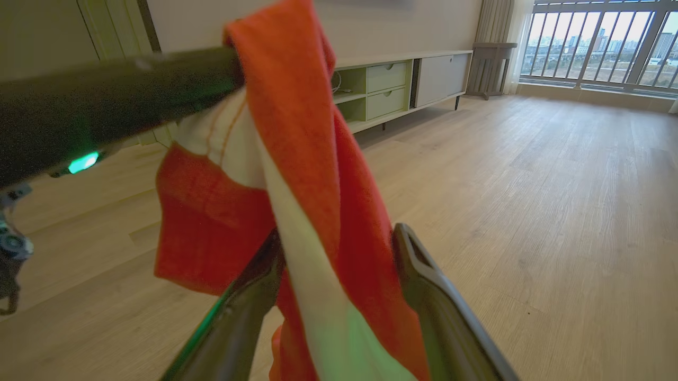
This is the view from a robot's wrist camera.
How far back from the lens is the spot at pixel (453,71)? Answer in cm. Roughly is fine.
221
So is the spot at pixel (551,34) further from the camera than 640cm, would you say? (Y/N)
N
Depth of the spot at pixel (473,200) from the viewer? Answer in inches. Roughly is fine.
45
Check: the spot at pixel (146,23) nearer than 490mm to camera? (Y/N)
N
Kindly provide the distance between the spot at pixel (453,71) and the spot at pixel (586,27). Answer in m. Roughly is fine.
2.12
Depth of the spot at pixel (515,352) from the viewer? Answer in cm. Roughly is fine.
57
